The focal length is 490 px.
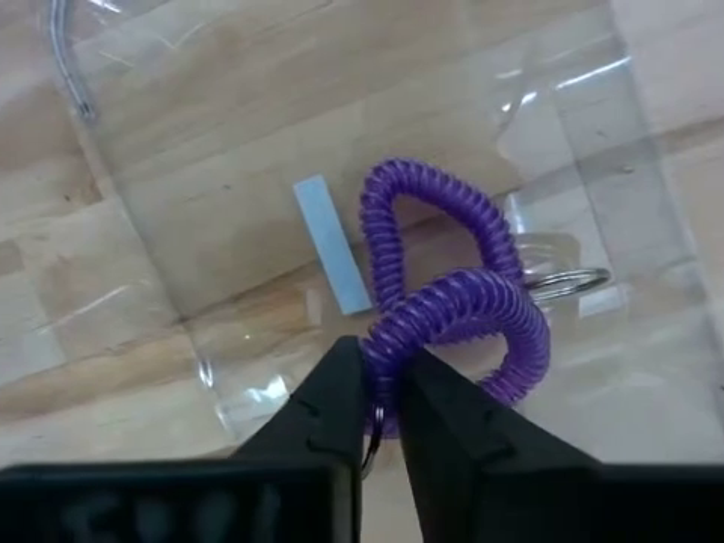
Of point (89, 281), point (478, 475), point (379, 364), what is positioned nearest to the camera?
point (478, 475)

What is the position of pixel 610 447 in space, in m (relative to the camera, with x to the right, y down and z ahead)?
(0.076, 0.054, 0.152)

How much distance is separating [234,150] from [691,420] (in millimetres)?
159

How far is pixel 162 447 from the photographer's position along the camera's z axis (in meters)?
0.16

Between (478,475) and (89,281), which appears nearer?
(478,475)

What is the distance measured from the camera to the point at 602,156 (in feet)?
0.45

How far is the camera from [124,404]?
159 mm

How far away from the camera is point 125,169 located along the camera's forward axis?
0.15 m

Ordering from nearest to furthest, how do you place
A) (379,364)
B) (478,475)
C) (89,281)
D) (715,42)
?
(478,475), (379,364), (715,42), (89,281)

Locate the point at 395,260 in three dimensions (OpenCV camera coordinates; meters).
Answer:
(0.009, -0.003, 0.130)

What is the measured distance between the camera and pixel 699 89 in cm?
13.4

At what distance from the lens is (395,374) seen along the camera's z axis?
3.85 inches

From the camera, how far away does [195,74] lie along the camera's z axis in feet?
0.46

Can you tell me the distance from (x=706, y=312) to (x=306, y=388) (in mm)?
126

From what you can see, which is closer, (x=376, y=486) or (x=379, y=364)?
(x=379, y=364)

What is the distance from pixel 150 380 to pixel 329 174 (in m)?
0.09

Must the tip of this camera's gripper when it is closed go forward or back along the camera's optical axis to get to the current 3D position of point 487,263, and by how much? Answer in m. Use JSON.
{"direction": "forward", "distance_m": 0.019}

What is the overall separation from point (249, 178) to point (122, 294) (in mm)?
56

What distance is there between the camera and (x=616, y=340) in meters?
0.15

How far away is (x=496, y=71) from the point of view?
0.446 ft

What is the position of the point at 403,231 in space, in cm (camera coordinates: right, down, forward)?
(1.2, -1.2, 14.4)

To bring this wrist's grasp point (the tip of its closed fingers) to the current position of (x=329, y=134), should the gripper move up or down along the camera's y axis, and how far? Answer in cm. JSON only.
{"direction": "up", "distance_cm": 6.0}

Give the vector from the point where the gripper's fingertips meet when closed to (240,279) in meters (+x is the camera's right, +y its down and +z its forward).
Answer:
(-0.043, -0.018, 0.040)

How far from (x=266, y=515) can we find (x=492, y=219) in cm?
10.4

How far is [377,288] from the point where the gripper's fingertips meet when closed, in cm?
2.5

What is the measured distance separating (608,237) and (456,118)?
0.181ft
